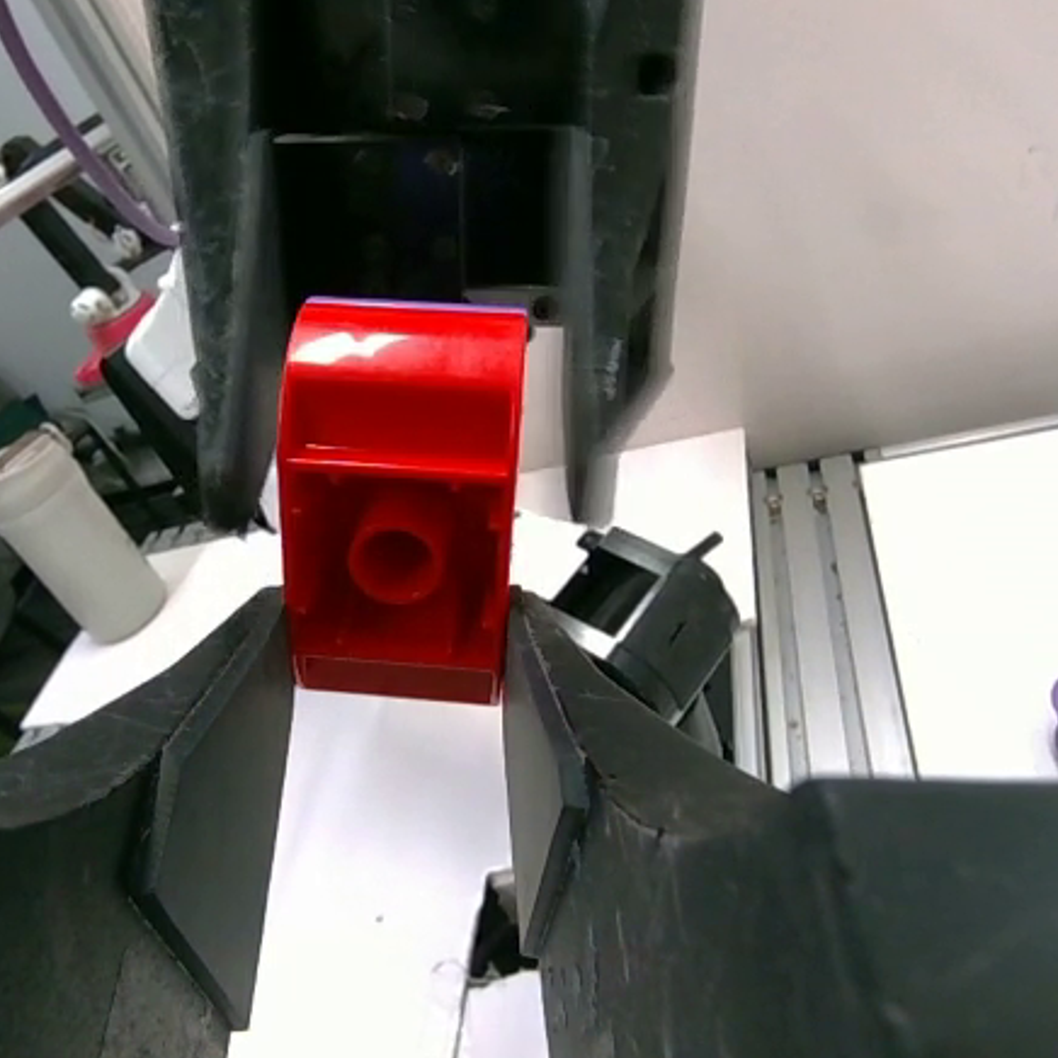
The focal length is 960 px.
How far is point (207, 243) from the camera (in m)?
0.163
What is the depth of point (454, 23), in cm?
17.8
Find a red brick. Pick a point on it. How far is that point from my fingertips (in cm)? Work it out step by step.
Where the fingertips would meet: at (396, 613), depth ≈ 14.9 cm
Red brick: at (396, 498), depth ≈ 12.9 cm
Ahead = object depth - fingertip depth = 12.9 - 14.9 = -2.0 cm
Right of the fingertips ≈ 0.1 cm
Down from the fingertips ≈ -1.8 cm
Distance = √(ahead² + right² + down²) = √((-2.0)² + 0.1² + (-1.8)²) = 2.7 cm
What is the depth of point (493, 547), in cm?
13.4
